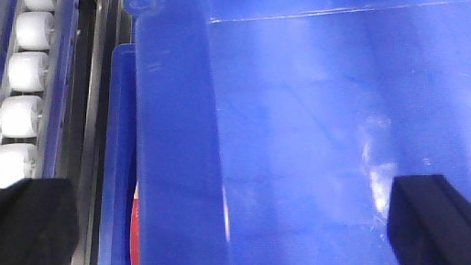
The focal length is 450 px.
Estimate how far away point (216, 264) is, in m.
0.12
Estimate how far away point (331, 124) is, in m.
0.30
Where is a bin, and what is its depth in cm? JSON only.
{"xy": [312, 104], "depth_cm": 30.1}
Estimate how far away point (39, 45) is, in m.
0.39
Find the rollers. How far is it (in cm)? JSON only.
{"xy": [23, 85], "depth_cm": 36.9}
